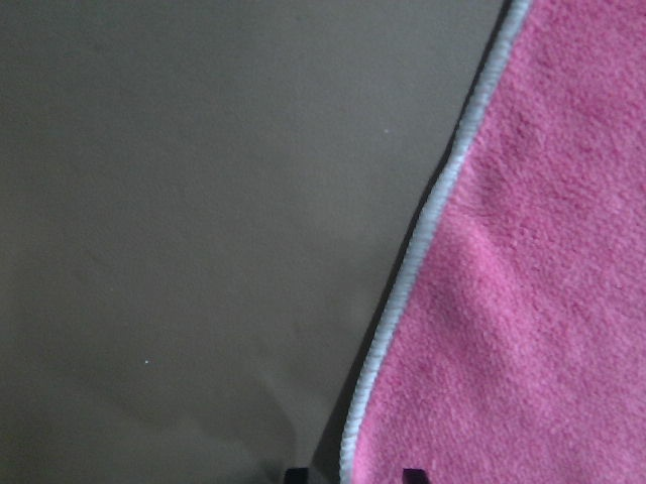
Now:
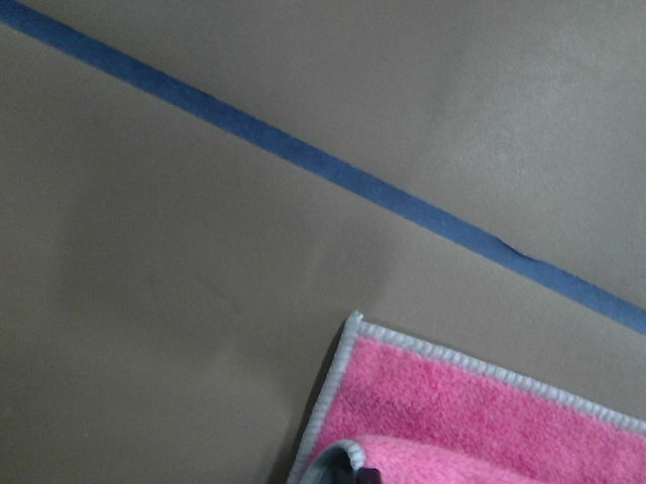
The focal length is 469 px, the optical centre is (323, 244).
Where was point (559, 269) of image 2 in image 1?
out of view
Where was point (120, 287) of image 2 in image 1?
out of view
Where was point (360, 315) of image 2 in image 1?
out of view
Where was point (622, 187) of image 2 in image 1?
out of view
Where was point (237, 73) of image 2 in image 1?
out of view
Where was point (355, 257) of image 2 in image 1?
out of view
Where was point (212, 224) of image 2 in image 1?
out of view
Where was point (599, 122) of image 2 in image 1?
out of view
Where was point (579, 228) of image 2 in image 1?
out of view
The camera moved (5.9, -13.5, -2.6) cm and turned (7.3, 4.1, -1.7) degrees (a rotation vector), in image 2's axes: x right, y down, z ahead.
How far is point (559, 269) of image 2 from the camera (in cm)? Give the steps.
Match in image 1: out of view, so can't triangulate
Depth ~ 20.5 cm
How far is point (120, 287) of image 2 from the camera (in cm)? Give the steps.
Match in image 1: out of view, so can't triangulate
Depth ~ 18.3 cm
